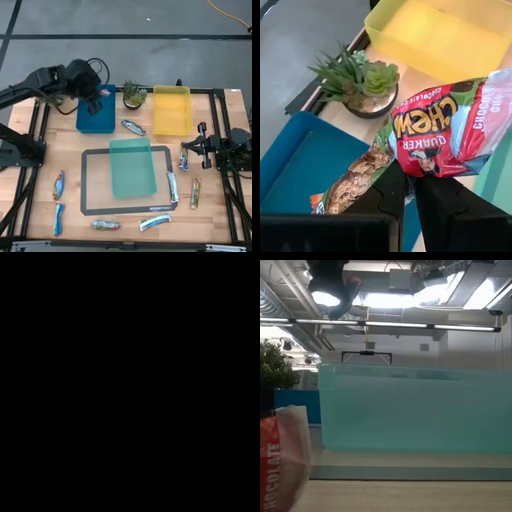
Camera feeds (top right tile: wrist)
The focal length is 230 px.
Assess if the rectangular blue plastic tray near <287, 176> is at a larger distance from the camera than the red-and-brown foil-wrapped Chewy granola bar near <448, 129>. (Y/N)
Y
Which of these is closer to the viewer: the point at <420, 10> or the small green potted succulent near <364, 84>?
The small green potted succulent near <364, 84>
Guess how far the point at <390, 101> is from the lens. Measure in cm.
About 37.3 cm
